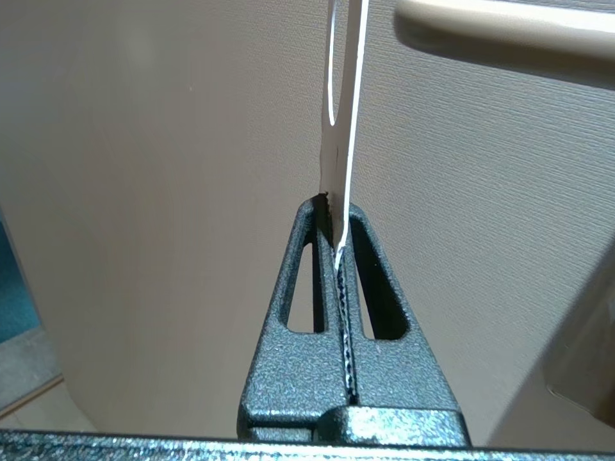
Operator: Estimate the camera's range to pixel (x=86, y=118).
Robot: Approx. 406 mm.
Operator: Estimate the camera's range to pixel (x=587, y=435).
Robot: Approx. 203 mm.
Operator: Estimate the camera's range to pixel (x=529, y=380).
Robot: Approx. 211 mm.
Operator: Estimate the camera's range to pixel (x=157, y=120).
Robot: Approx. 328 mm.
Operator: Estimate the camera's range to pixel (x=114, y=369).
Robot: Approx. 674 mm.
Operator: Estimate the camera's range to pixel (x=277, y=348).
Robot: Approx. 76 mm.
